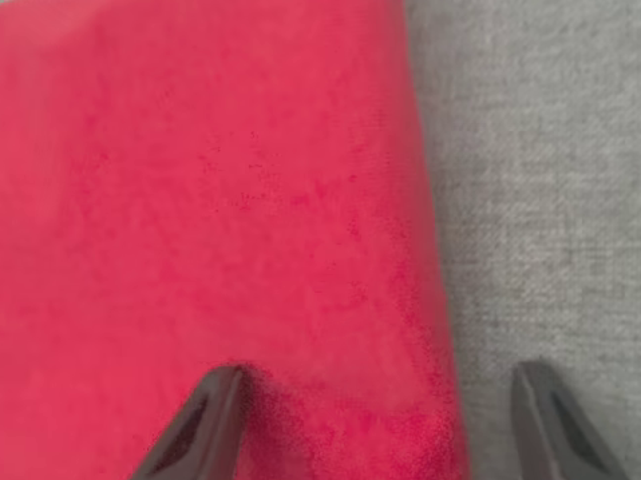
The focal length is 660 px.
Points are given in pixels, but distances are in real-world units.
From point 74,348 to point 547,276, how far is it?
0.278ft

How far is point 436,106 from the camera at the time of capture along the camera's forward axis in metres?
0.097

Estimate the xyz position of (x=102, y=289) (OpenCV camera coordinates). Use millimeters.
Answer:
(-38, 9, 119)

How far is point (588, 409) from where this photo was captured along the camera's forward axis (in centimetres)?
8.2

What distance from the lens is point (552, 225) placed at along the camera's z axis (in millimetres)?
86

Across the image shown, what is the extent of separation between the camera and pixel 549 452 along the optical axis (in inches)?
3.02

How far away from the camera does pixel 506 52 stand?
0.092m

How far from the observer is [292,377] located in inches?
3.93

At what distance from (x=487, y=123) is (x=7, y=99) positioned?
90mm

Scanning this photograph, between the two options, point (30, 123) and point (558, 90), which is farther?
point (30, 123)

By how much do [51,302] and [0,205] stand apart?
0.068 feet

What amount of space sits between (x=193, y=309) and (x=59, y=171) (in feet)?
0.120

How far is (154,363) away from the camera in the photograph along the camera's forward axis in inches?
4.49

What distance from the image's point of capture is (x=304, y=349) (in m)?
0.098

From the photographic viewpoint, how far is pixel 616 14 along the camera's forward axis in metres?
0.084

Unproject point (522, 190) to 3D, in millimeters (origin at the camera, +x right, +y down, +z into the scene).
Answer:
(28, -7, 89)

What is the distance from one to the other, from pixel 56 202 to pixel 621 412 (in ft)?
0.324

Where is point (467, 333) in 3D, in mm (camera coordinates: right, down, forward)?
(21, 13, 93)

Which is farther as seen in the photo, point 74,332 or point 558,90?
point 74,332
